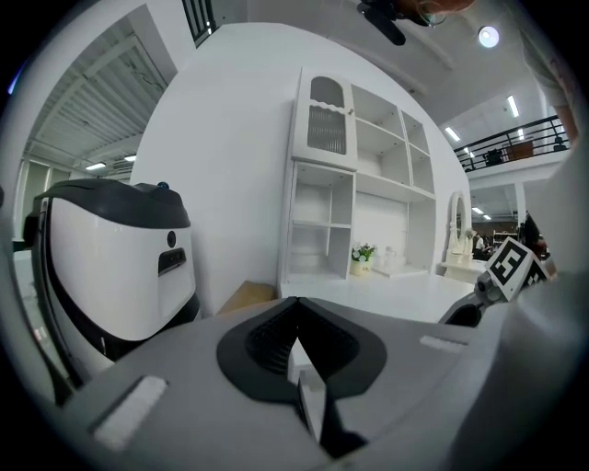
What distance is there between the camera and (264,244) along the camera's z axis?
727 millimetres

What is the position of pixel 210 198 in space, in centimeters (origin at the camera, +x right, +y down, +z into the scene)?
(-46.6, -19.2, 66.8)

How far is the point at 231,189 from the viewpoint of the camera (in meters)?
0.685

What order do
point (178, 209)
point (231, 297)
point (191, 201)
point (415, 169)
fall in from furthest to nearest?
point (415, 169), point (191, 201), point (231, 297), point (178, 209)

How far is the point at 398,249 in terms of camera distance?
3.010ft

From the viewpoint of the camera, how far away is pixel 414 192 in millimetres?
662

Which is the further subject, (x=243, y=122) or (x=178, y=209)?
(x=243, y=122)

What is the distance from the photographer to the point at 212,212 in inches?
26.52

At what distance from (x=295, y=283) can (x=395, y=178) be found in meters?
0.848

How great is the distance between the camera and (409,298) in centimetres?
40.7

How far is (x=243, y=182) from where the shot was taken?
0.694m

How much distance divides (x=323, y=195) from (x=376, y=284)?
1.788 ft

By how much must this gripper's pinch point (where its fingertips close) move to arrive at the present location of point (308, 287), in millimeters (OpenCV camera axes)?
(37, 148, 388)

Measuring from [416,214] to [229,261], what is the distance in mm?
1290

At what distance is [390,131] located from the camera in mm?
716

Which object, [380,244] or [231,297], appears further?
[380,244]

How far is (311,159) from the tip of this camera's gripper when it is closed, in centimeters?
52.6

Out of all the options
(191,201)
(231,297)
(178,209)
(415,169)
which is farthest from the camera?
(415,169)

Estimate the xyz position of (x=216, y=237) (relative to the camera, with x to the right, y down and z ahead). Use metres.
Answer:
(-0.428, 0.022, 0.684)

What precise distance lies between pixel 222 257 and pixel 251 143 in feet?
2.146

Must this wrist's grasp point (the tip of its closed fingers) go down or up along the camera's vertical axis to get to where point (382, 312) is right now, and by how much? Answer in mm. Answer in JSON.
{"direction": "down", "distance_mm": 179}

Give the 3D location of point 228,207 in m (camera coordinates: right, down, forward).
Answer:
(-0.361, -0.140, 0.688)

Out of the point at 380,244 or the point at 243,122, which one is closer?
the point at 243,122

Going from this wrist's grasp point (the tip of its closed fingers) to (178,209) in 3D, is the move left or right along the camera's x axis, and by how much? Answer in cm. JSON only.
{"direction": "left", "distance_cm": 41.1}

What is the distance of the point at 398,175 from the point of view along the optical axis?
2.292 feet

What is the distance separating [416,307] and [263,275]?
0.696m

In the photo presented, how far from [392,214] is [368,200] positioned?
24.1cm
